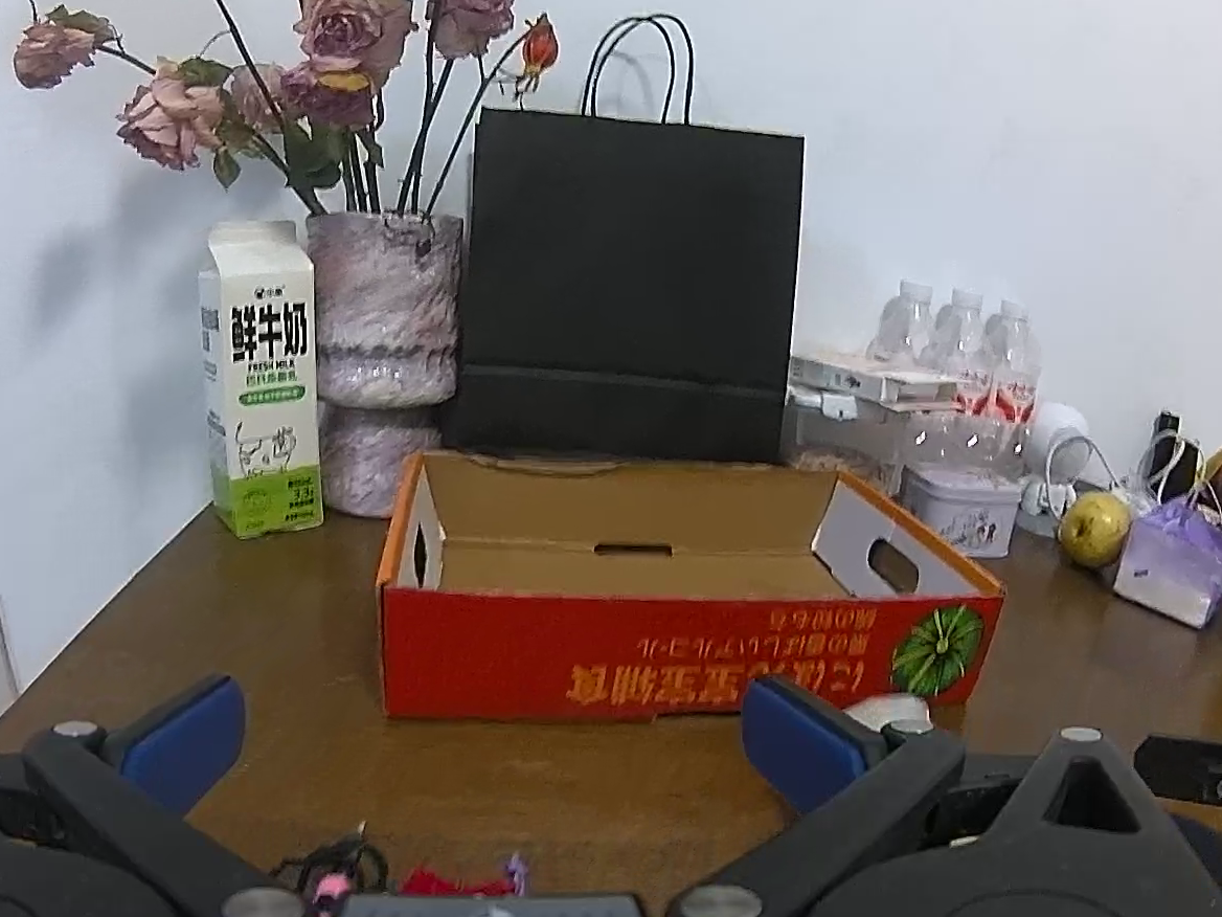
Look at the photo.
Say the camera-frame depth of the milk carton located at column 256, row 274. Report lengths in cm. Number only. 51.8
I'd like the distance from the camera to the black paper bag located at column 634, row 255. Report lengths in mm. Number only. 559
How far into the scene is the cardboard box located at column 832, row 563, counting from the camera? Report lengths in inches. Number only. 21.4
